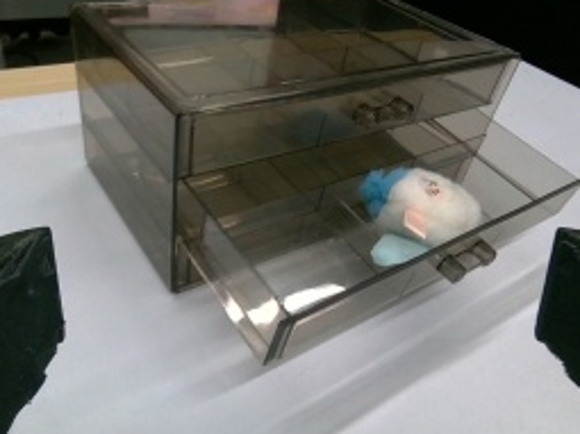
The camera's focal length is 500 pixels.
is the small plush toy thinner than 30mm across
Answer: No.
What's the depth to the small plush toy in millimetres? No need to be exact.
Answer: ~227mm.
